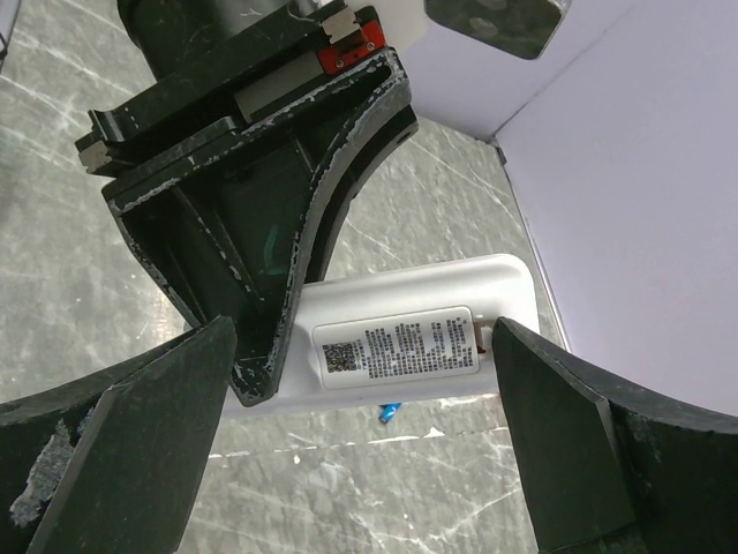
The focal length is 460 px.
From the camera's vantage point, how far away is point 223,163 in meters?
0.136

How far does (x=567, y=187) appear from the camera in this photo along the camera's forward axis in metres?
0.755

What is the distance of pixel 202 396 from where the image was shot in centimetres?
12.4

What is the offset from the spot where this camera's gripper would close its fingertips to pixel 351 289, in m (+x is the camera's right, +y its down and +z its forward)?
(-0.004, -0.013, 0.011)

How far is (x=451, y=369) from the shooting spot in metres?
0.155

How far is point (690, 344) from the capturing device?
58.1cm

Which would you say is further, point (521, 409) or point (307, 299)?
point (307, 299)

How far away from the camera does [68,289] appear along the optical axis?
1.148 ft

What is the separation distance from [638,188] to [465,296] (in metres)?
0.632

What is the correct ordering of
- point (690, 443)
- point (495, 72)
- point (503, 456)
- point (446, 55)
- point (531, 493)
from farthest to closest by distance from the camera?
1. point (495, 72)
2. point (446, 55)
3. point (503, 456)
4. point (531, 493)
5. point (690, 443)

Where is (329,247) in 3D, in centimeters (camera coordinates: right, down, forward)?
(-1.9, -1.1, 18.0)

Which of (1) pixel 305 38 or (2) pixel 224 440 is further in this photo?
(2) pixel 224 440

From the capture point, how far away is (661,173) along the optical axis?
0.634 m

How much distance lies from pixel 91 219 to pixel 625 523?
0.430 m

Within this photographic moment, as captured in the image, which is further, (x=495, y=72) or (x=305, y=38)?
(x=495, y=72)

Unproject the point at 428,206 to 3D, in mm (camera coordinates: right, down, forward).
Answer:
(74, -99, 658)

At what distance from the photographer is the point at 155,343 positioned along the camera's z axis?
14.48 inches

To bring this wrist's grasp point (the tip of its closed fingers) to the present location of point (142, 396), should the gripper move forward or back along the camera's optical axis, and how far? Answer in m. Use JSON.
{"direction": "back", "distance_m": 0.056}

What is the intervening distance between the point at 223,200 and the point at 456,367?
0.314ft

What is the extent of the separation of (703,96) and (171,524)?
0.750 m

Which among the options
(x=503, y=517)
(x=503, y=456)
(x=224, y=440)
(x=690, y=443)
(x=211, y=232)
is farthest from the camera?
(x=503, y=456)

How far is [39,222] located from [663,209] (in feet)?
2.369

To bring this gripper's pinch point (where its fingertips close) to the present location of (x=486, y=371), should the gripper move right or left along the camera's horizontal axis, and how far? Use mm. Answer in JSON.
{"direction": "right", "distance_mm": 42}

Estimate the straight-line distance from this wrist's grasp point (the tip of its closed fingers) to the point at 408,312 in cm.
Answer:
1.7

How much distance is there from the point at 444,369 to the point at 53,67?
486 millimetres

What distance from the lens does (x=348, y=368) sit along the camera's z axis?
158 mm

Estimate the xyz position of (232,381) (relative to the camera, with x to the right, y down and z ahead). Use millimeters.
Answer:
(-51, 37, 158)
